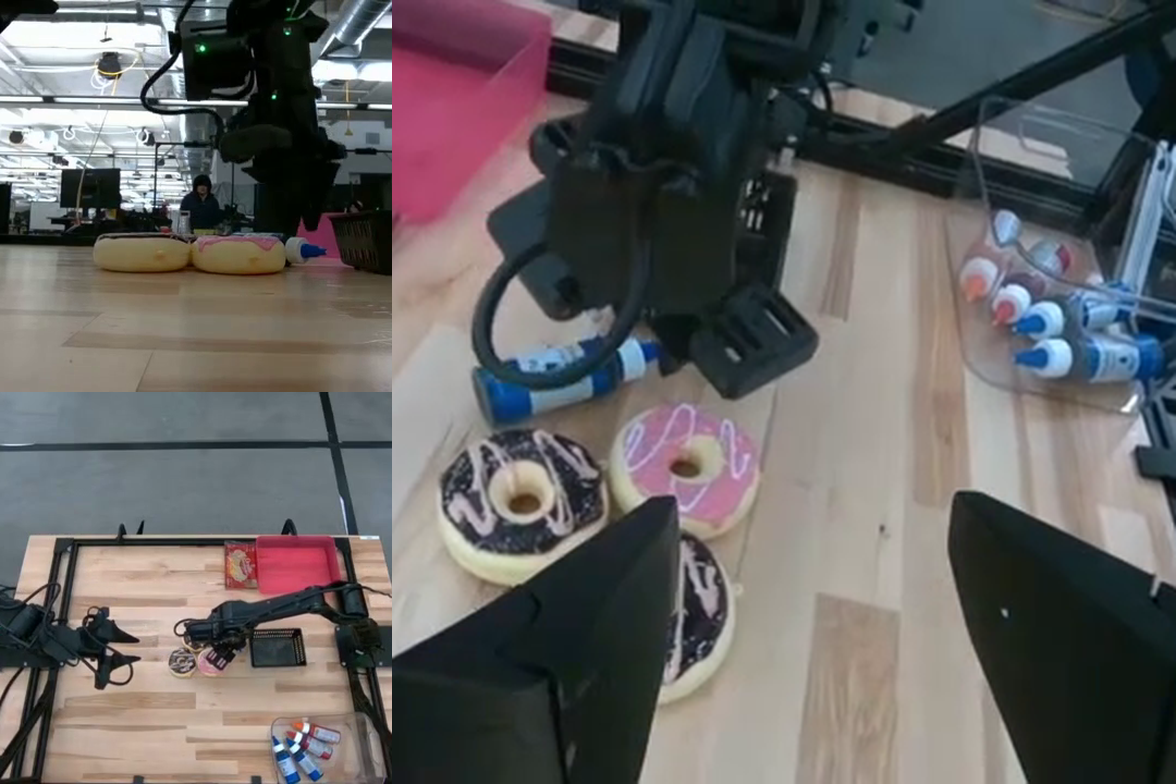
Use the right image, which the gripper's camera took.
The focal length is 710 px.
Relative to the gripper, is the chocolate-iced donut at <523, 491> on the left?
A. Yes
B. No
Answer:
A. Yes
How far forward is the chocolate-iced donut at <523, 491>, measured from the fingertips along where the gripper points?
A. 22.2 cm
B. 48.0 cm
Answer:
A. 22.2 cm
